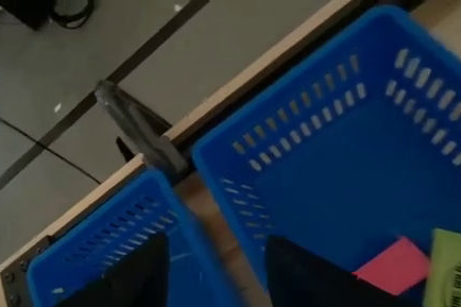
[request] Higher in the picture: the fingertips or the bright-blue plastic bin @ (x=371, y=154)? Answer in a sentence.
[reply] In the picture, the bright-blue plastic bin @ (x=371, y=154) appears higher than the fingertips.
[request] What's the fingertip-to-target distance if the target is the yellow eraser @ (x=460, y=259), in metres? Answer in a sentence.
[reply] The gap from the gripper tips to the yellow eraser @ (x=460, y=259) is around 0.12 m.
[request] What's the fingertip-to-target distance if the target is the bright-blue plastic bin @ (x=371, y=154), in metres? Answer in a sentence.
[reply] The gap from the gripper tips to the bright-blue plastic bin @ (x=371, y=154) is around 0.13 m.
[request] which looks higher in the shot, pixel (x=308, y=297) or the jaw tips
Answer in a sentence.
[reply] The jaw tips are higher in the shot.
